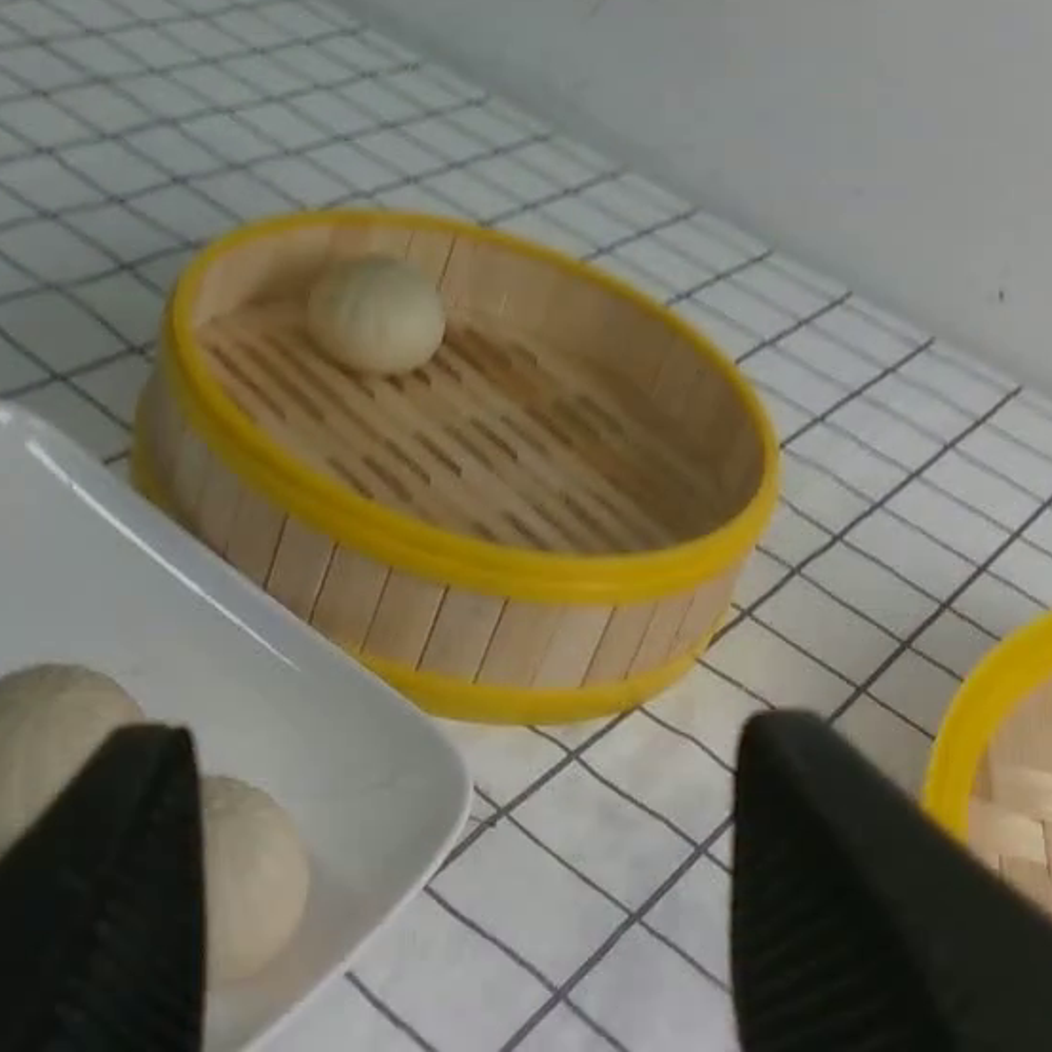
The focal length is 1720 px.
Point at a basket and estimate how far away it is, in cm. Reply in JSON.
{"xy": [489, 506], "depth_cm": 59.6}
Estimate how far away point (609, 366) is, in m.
0.69
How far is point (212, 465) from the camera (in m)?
0.54
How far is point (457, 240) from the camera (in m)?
0.69
